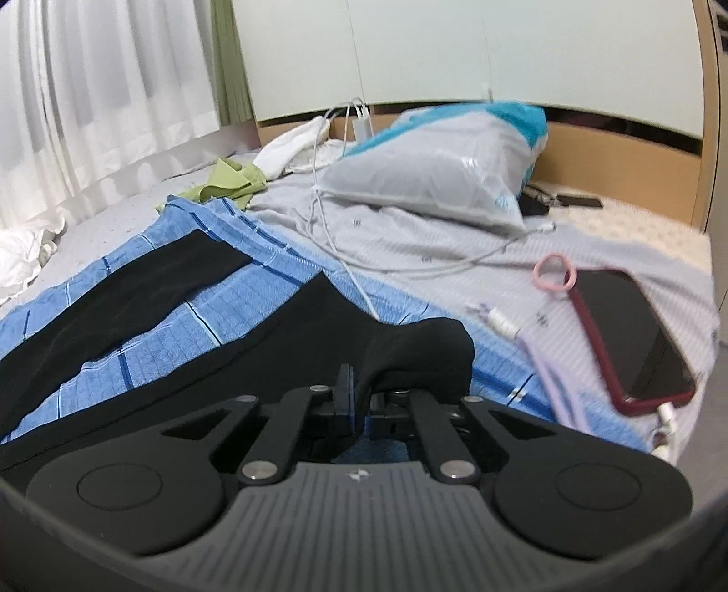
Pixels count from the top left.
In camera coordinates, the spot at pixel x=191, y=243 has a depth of 50 centimetres.
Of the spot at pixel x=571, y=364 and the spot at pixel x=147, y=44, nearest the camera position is the spot at pixel x=571, y=364.
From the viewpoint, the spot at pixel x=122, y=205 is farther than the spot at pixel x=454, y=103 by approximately 57 centimetres.
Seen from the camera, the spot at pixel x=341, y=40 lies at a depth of 71 centimetres.
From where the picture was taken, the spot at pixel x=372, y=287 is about 31 centimetres away.
